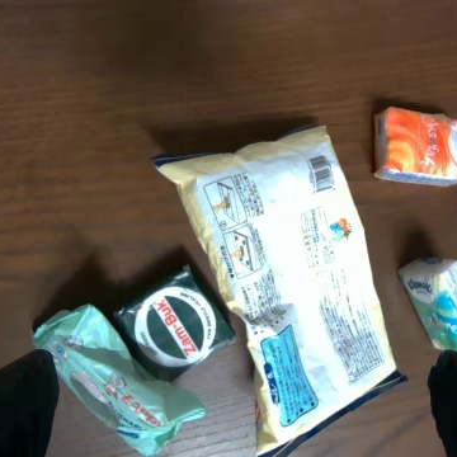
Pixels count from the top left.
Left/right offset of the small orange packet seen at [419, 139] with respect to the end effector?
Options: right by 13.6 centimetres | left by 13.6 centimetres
right by 13.6 centimetres
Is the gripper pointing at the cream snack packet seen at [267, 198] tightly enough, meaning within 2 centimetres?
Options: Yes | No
No
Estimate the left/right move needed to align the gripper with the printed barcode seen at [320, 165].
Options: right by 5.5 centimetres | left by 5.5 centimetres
right by 5.5 centimetres
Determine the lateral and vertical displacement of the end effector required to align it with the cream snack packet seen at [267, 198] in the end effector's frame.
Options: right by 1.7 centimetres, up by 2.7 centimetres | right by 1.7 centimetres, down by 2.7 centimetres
right by 1.7 centimetres, down by 2.7 centimetres
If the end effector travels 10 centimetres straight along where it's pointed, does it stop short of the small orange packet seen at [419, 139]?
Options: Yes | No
Yes
